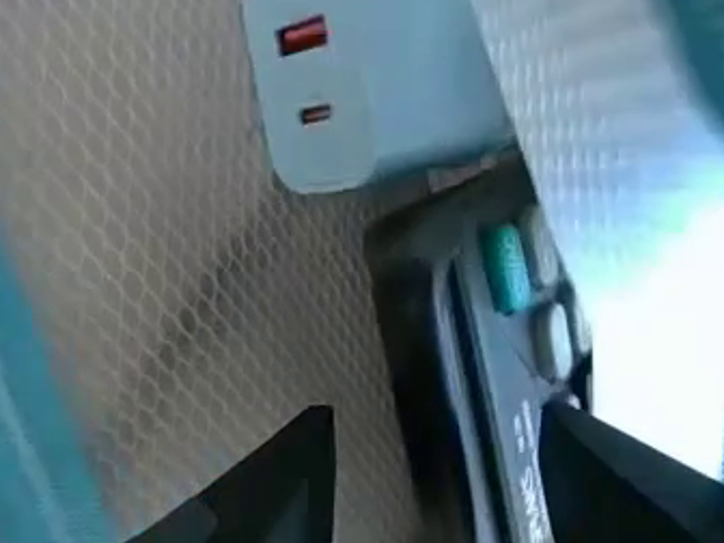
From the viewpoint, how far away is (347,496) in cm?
15.3

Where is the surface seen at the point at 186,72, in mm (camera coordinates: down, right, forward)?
(-34, -30, 122)

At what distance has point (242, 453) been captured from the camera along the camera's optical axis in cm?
13.0

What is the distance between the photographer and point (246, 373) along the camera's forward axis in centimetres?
13.1

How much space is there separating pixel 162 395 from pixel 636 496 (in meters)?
0.078

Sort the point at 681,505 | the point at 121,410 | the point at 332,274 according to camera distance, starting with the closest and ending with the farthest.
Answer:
the point at 681,505
the point at 121,410
the point at 332,274

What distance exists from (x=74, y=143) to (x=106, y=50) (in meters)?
0.016

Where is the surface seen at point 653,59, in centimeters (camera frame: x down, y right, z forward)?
(-3.2, 4.4, 10.5)

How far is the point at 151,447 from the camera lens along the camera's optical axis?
0.116 metres

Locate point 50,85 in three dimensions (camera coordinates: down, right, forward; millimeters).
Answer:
(-27, -45, 104)

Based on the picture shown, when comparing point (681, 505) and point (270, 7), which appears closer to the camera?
point (681, 505)

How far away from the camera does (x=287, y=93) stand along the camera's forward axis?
5.26 inches

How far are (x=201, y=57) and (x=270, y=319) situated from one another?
0.161 ft

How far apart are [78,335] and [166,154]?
0.109 feet

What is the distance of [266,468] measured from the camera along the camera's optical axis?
0.256ft

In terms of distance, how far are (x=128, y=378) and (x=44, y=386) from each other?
14 millimetres

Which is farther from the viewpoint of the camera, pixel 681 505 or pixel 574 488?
pixel 574 488

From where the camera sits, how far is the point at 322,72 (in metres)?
0.131

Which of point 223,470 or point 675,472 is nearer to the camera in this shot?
point 675,472

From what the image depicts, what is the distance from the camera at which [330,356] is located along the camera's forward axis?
14.9 cm

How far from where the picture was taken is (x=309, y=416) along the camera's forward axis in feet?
0.316

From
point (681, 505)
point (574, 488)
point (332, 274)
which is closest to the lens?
point (681, 505)
